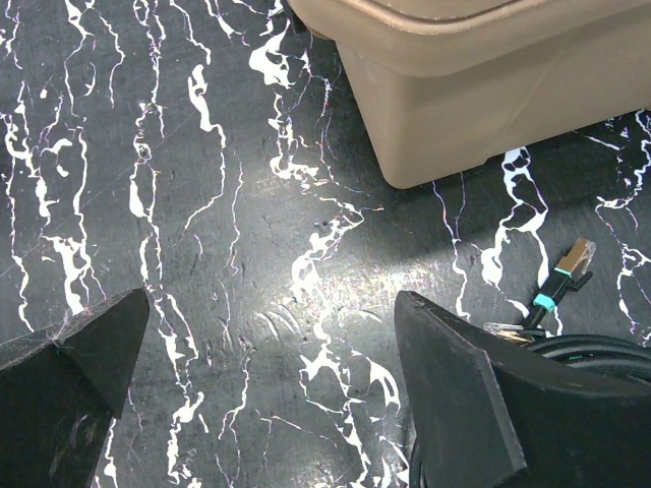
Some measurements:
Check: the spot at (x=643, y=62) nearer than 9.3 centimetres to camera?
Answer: no
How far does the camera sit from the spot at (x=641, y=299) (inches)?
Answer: 9.6 inches from the camera.
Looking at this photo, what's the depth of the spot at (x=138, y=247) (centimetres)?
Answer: About 27.8 centimetres from the camera.
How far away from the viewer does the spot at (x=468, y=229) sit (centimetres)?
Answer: Roughly 26.2 centimetres from the viewpoint.
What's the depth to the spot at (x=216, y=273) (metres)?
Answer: It's roughly 0.270 metres from the lens.
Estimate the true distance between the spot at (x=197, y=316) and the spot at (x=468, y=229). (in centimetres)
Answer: About 16.9 centimetres.
